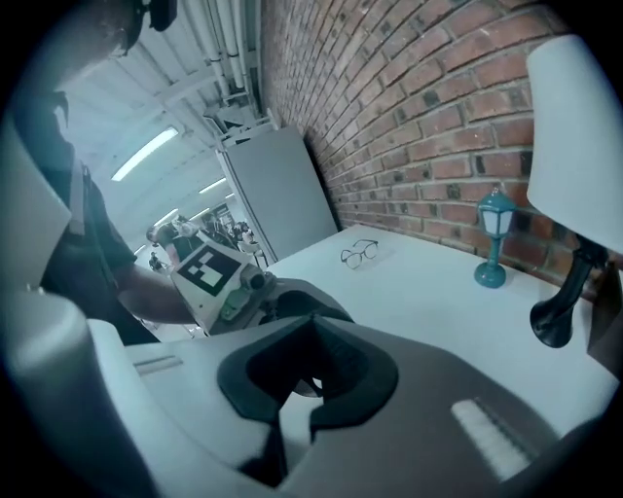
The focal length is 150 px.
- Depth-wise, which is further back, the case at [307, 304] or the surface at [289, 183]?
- The surface at [289, 183]
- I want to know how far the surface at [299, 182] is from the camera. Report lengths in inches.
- Approximately 35.6 in
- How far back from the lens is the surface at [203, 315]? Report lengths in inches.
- Approximately 4.1 in
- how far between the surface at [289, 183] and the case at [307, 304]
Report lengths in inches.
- Approximately 34.2 in
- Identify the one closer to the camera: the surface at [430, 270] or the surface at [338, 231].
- The surface at [430, 270]
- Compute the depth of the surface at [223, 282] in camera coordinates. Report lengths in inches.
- Approximately 5.2 in
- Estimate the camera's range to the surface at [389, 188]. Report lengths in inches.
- Approximately 19.5 in
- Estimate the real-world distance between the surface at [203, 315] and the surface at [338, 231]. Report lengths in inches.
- Approximately 42.5 in
